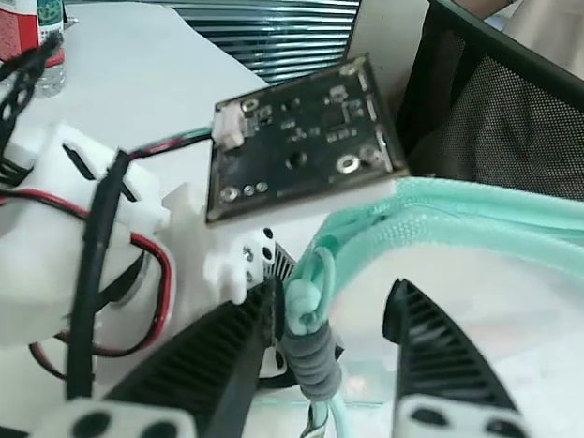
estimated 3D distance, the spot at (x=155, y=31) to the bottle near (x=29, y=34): 27.2 cm
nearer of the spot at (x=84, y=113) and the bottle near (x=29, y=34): The bottle near (x=29, y=34)
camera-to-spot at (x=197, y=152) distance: 44.7 cm
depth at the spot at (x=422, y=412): 7.6 cm
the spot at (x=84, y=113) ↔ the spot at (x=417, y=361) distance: 44.6 cm
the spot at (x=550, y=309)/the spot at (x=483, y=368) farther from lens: The spot at (x=550, y=309)
